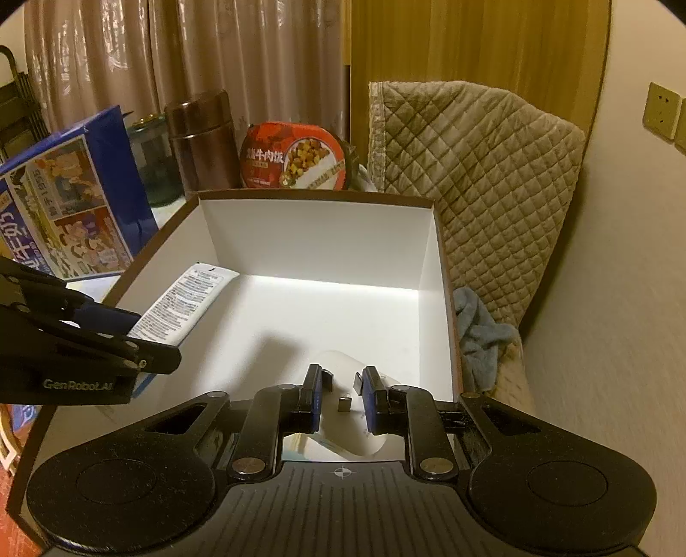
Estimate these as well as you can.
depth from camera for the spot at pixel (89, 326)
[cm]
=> About 15.5 centimeters.
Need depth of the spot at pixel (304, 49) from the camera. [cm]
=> About 101.0 centimeters.
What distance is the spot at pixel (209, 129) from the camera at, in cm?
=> About 41.6 centimeters.
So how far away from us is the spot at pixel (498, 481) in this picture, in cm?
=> About 4.9 centimeters.
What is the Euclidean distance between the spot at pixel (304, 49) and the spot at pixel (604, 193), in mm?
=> About 1179 millimeters.
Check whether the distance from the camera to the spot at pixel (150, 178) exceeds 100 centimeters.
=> No.
